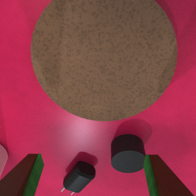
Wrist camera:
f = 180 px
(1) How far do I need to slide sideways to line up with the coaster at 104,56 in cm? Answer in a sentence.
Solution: The lateral offset of the coaster at 104,56 from the gripper fingertips is 0.7 centimeters right.
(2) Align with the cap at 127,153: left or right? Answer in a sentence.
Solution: The lateral correction needed for the cap at 127,153 is to the right.
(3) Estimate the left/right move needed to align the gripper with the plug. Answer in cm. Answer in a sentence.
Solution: The TCP must translate sideways to align with the plug, by 1.8 centimeters left.
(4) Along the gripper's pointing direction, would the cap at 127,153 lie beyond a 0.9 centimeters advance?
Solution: yep
